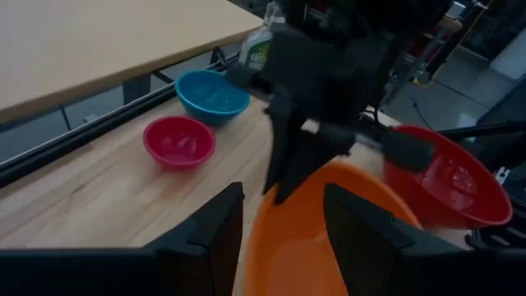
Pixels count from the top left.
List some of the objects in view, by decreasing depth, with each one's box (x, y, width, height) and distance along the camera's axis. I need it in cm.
1. blue bowl: [175, 70, 75, 56]; 60.5 cm
2. red bowl: [384, 126, 128, 103]; 58.8 cm
3. red bowl: [143, 116, 72, 54]; 48.7 cm

